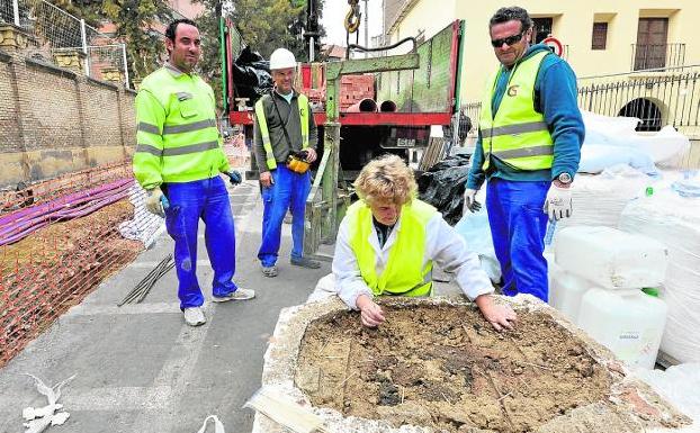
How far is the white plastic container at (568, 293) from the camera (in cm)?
265.0
